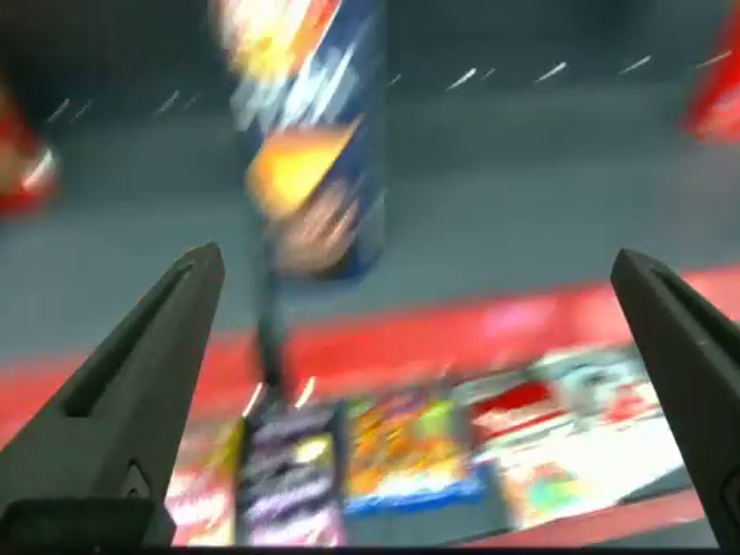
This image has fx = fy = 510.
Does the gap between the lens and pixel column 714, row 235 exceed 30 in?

no

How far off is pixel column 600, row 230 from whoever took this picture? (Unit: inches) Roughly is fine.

13

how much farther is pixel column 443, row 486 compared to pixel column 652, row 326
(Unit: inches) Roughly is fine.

19

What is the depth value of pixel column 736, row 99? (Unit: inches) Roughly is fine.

17

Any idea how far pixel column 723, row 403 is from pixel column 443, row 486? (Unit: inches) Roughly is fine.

22

